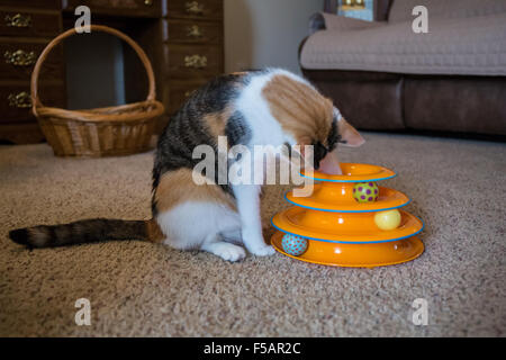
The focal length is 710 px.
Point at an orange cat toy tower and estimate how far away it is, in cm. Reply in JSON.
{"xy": [349, 222], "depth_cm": 116.7}
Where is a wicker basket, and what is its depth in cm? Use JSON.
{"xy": [100, 120], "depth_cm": 203.1}
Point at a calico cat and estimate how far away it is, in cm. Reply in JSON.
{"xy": [211, 200], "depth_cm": 115.6}
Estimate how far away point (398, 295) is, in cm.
101.7
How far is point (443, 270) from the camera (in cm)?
109.4
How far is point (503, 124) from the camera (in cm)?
212.4
